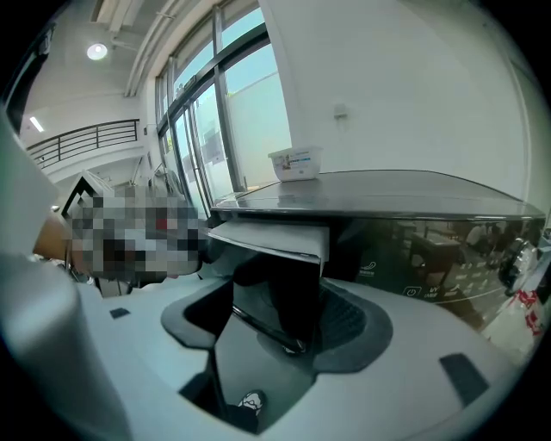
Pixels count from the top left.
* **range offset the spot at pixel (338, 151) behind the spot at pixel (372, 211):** 683 mm
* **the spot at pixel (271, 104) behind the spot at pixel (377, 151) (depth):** 423 mm
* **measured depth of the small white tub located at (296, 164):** 352 mm
